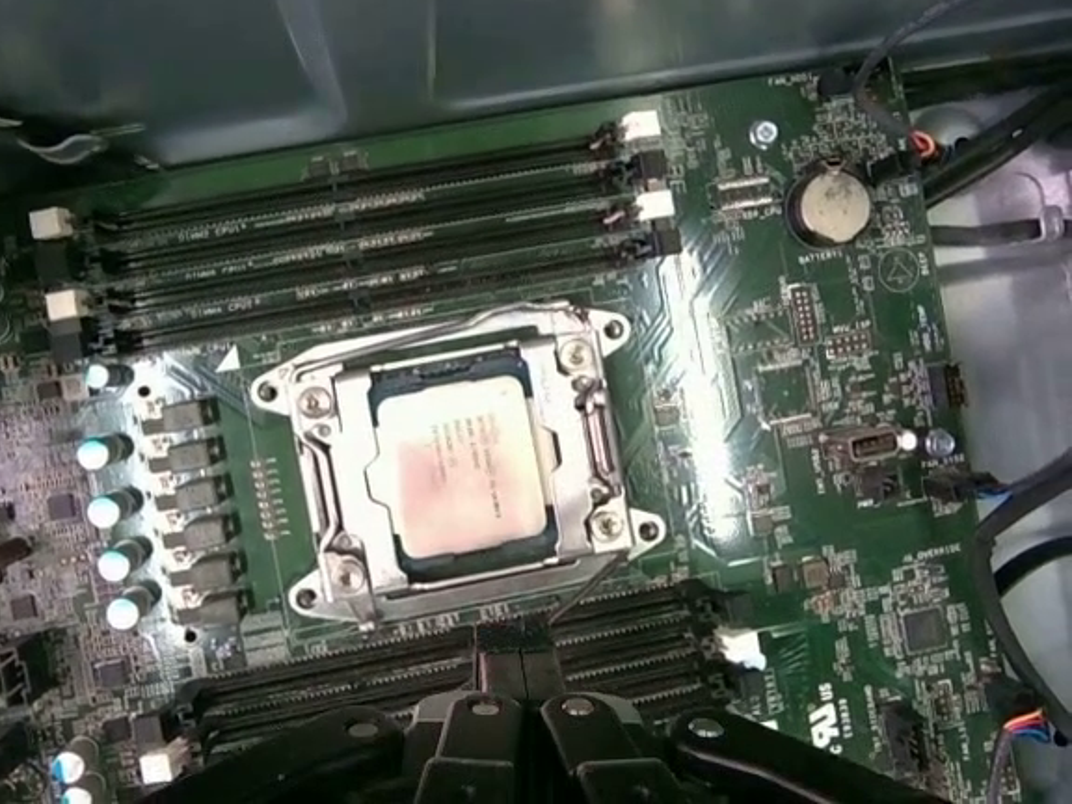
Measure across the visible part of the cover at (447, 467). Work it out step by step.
Physical span ≈ 8.3 cm
Opposite edges: (305, 493), (615, 437)
Apparent span = √((615 - 305)² + (493 - 437)²) = 315 px
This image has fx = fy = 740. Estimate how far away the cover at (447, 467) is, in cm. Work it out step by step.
Depth = focal length · physical span / apparent span = 740 · 8.3 / 315 = 19.5 cm
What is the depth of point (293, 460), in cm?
19.6
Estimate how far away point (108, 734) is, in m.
0.193
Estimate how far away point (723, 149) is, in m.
0.205
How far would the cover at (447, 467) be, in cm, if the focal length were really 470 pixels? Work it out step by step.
Depth = focal length · physical span / apparent span = 470 · 8.3 / 315 = 12.4 cm
